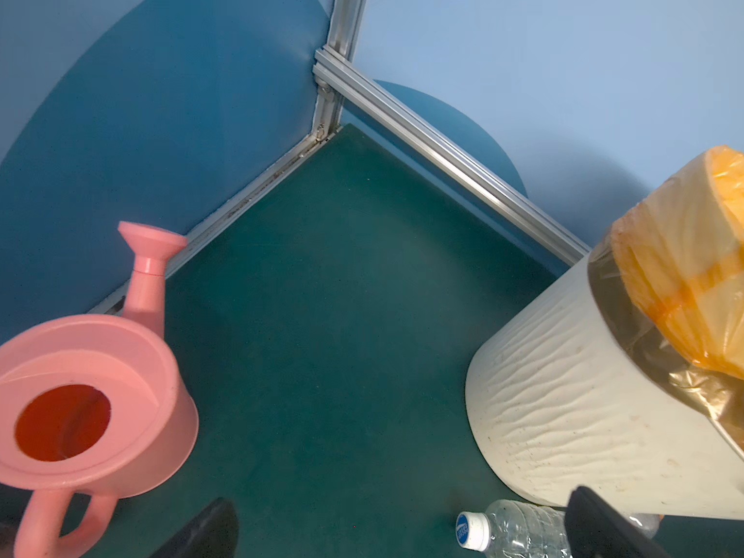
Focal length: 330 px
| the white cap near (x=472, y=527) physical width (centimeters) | 3.4 |
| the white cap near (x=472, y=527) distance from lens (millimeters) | 314 |
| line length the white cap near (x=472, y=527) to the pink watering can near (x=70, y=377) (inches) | 12.9 |
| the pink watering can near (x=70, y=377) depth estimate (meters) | 0.183 |
